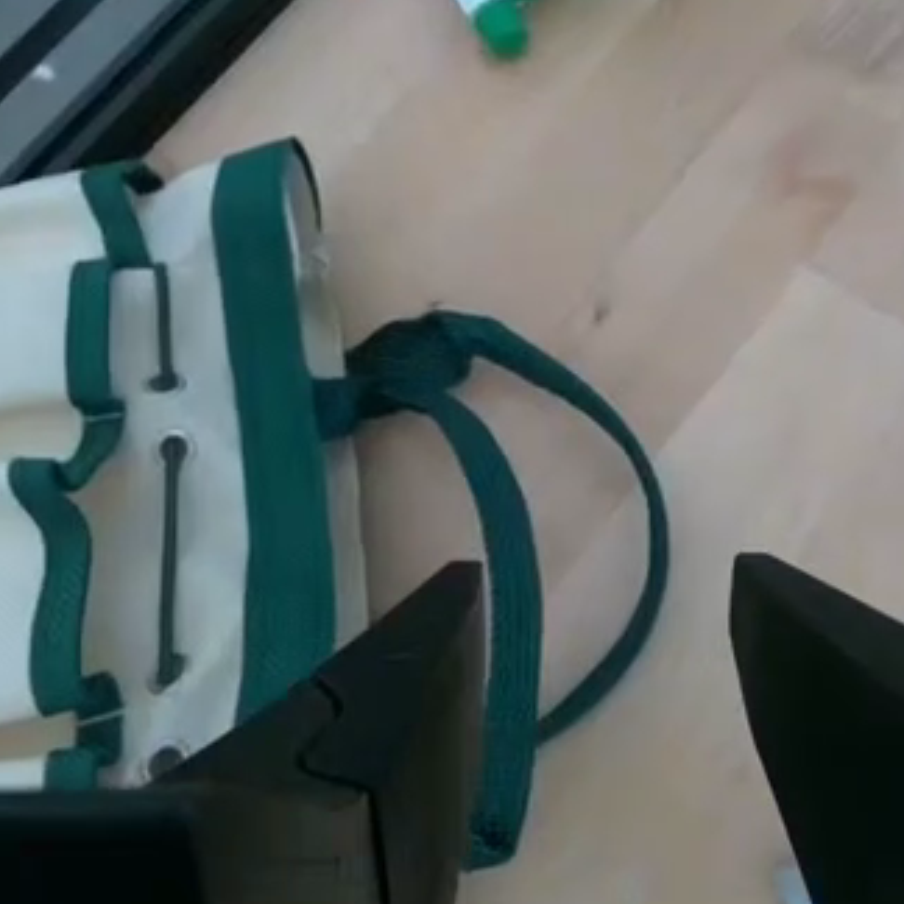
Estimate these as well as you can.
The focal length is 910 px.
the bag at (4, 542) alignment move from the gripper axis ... 11.5 cm left, 2.8 cm down
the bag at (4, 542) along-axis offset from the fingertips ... 6.7 cm
